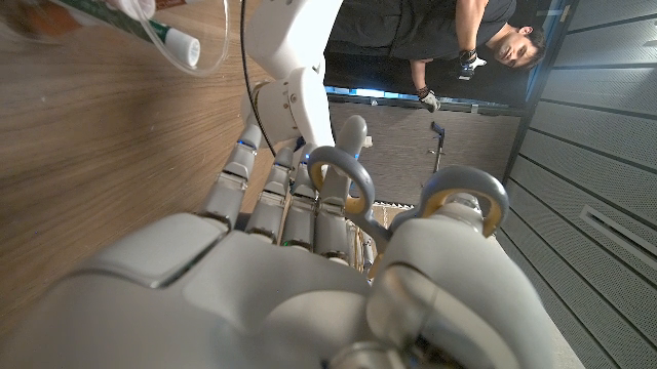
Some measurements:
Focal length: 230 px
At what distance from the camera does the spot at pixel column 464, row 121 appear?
1.943 metres.
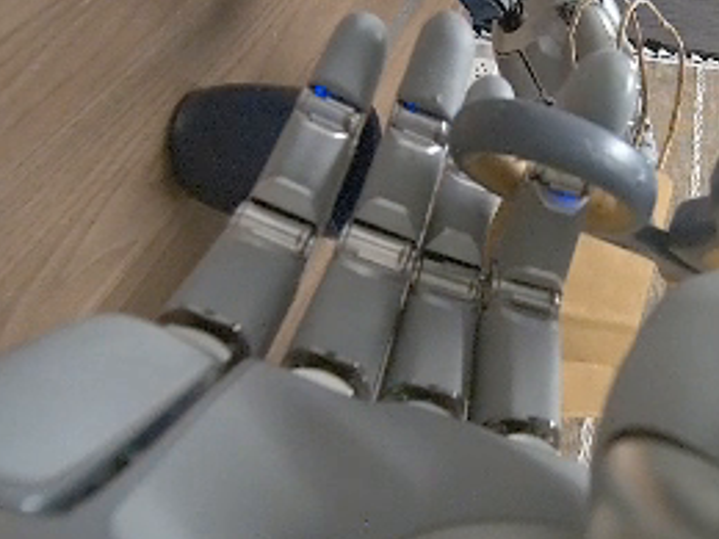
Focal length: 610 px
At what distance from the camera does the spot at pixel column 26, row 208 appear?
0.325 metres.
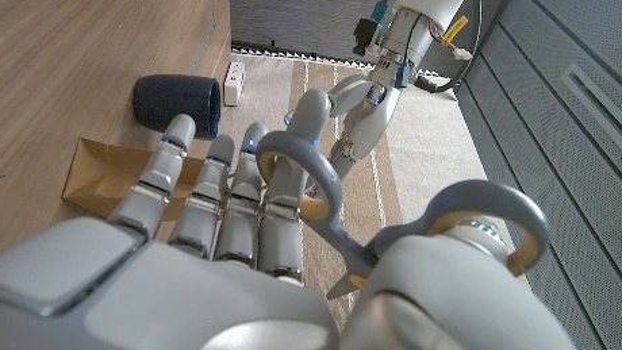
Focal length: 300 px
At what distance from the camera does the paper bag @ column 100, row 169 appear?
0.295 metres.
